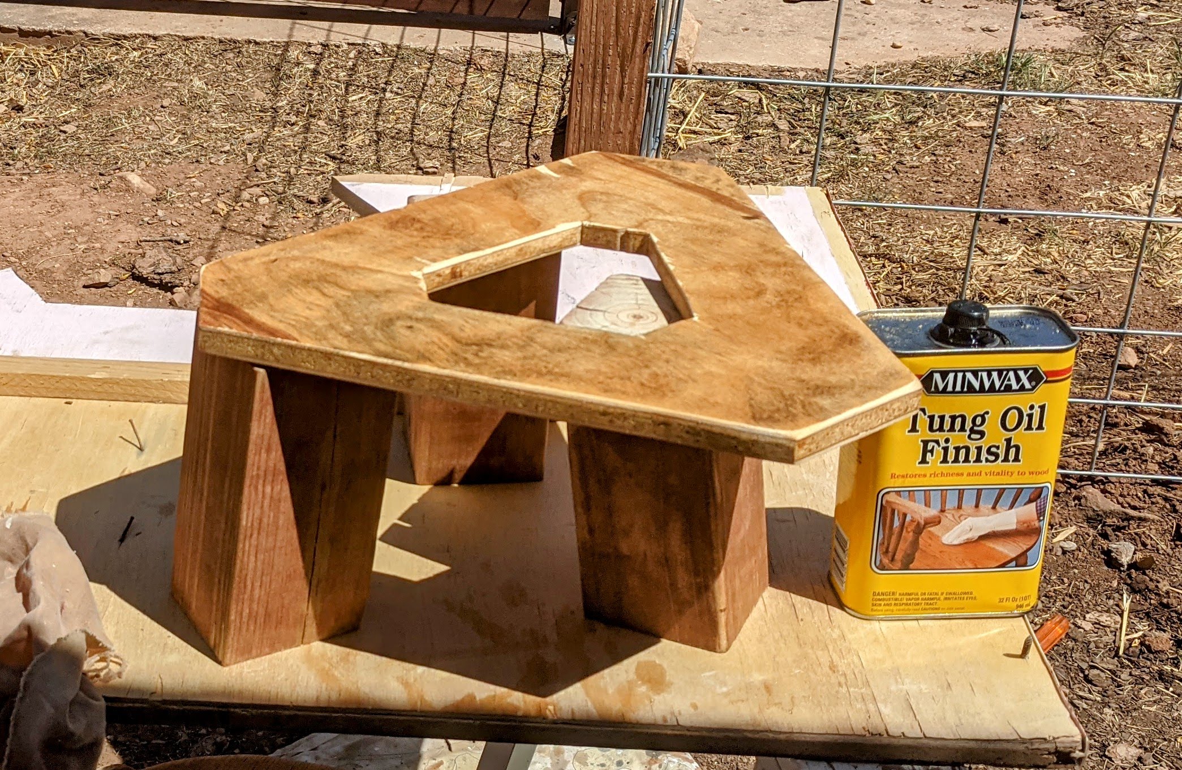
For a two-finger grasp, how wide is the minwax tung oil can at (958, 465)?
4.1 inches
The black can cap, length end to end?
1.4 inches
Looking at this photo, what's the depth of the minwax tung oil can at (958, 465)?
36.5 inches
